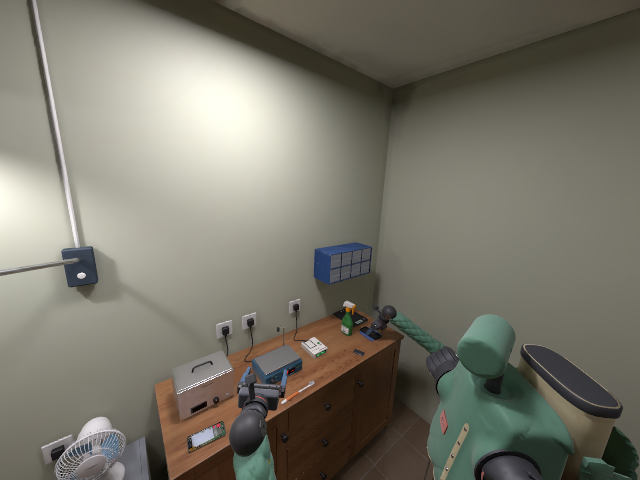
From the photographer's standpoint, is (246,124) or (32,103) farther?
(246,124)

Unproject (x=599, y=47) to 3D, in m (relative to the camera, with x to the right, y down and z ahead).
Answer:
(1.181, -0.813, 1.017)

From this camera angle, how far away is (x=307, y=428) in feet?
3.85

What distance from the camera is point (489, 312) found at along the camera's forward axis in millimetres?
1437

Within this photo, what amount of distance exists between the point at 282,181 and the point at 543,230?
137.3 centimetres

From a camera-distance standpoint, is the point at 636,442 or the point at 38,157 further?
the point at 636,442

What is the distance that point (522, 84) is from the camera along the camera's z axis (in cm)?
121.7

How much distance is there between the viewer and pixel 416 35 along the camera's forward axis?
1.16 metres

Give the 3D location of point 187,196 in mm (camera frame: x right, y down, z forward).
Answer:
(-590, -194, 1071)

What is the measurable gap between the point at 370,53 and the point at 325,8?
16.29 inches

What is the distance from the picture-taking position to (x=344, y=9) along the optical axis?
39.63 inches

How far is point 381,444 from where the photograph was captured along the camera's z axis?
1665 millimetres

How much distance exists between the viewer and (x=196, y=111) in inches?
40.54

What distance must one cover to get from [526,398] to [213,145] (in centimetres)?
143.6

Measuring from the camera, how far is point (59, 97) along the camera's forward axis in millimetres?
785

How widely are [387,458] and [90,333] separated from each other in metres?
1.83

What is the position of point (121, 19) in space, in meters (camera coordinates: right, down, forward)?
(-0.692, -0.768, 0.838)

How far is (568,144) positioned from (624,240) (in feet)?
1.56

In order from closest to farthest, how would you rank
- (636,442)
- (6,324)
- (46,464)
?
(6,324)
(46,464)
(636,442)

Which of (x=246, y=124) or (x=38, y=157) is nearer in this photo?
(x=38, y=157)

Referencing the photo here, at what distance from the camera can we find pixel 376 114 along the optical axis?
1.71 meters

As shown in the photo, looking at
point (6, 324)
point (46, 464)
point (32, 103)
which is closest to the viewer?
point (32, 103)

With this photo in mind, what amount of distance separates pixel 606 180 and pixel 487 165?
18.36 inches
